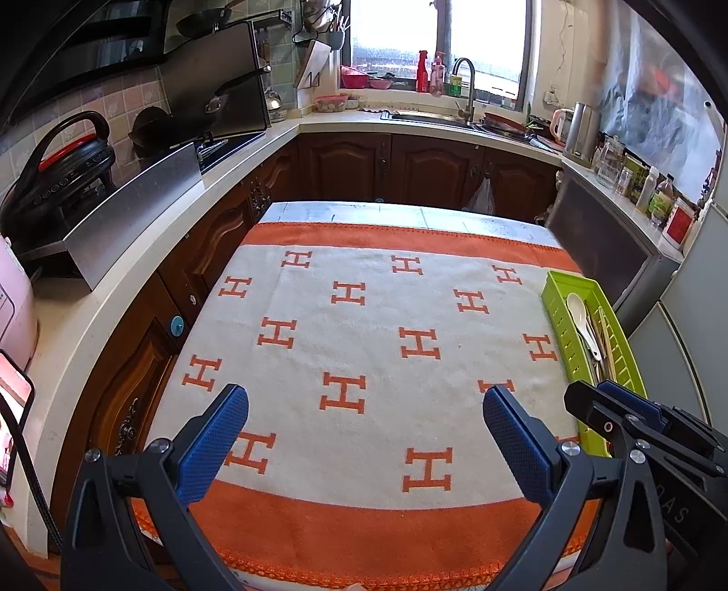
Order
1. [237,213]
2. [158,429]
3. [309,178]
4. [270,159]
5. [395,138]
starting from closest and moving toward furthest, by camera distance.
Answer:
1. [158,429]
2. [237,213]
3. [270,159]
4. [395,138]
5. [309,178]

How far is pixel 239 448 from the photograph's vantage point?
9.50 inches

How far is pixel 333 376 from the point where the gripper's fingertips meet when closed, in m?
0.183

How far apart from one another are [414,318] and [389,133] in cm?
86.5

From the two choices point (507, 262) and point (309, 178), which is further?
point (309, 178)

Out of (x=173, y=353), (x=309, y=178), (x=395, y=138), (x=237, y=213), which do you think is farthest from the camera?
(x=309, y=178)

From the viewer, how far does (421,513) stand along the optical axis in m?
0.203

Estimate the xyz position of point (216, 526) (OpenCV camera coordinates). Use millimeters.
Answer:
(-140, 209, 180)

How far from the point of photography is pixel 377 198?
43.89 inches

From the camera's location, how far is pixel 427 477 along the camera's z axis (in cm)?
22.8

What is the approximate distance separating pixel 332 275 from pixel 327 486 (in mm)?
296

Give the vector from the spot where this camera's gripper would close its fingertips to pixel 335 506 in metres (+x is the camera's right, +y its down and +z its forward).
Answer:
(-0.024, 0.146, 0.079)

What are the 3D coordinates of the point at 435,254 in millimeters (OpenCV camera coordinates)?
(127, -94, 465)

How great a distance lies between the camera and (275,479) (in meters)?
0.223

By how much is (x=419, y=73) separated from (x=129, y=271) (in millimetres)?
1612

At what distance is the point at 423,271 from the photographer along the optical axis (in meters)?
0.434

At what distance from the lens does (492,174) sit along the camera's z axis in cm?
97.2

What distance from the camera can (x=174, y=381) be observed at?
0.287 meters

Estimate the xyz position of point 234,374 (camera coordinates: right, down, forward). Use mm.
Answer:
(-151, 78, 302)

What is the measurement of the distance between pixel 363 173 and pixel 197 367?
98.3 centimetres

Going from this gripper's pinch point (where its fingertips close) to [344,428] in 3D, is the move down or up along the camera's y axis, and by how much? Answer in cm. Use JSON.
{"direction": "down", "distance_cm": 8.6}

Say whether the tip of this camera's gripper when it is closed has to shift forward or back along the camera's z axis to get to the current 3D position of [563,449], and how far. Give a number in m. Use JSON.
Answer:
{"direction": "back", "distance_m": 0.068}

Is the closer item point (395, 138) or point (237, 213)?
point (237, 213)

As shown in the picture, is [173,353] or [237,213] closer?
[173,353]

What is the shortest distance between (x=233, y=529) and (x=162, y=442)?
8.32 inches

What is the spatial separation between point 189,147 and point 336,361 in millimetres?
515

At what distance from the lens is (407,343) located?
339 millimetres
